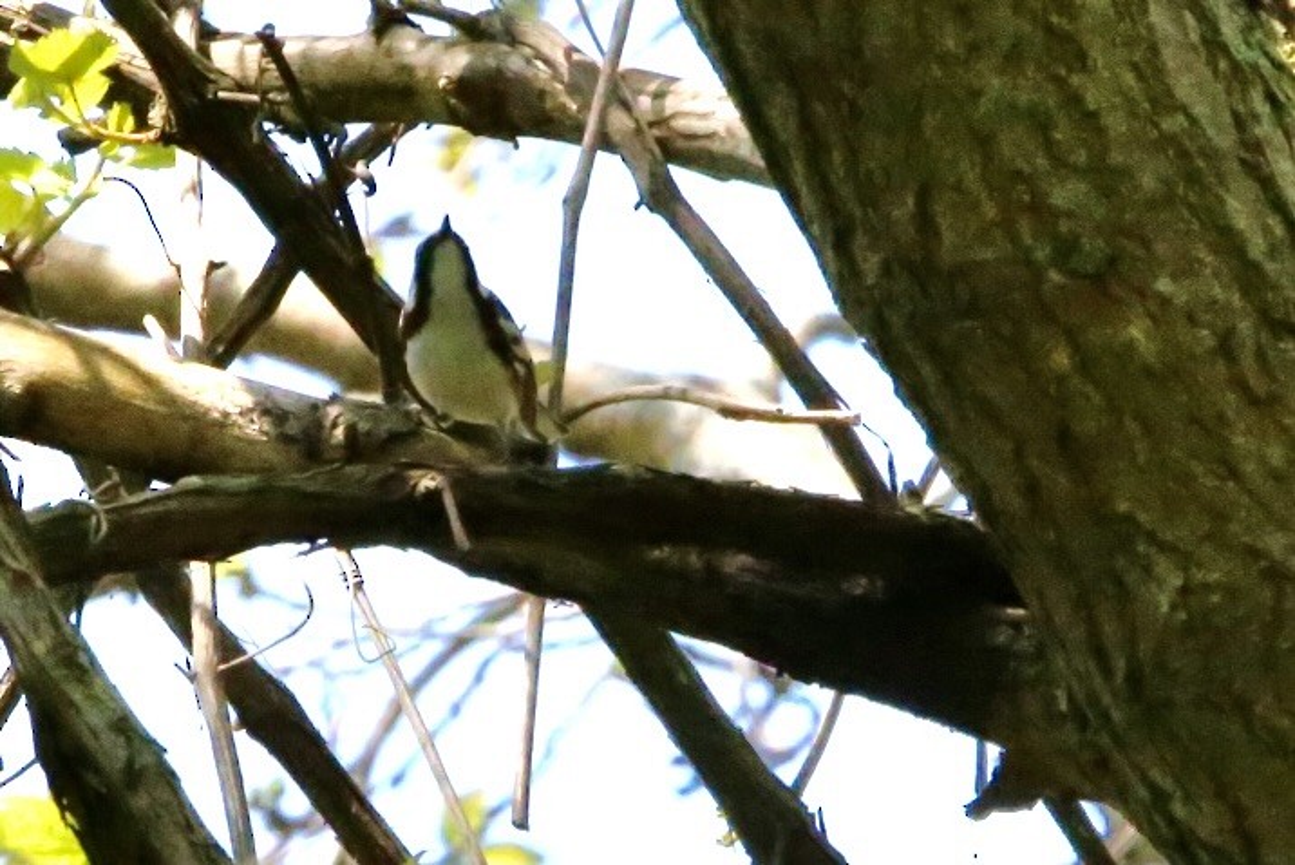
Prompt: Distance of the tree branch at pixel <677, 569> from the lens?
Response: 102.5 cm

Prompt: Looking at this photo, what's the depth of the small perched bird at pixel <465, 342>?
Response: 138.3 cm

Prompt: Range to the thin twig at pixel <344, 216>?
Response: 112.7 cm

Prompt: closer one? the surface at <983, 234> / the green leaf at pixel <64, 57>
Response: the surface at <983, 234>

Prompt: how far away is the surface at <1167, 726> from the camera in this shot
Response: 92.5 cm

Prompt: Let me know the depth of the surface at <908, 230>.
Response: 89.3 cm

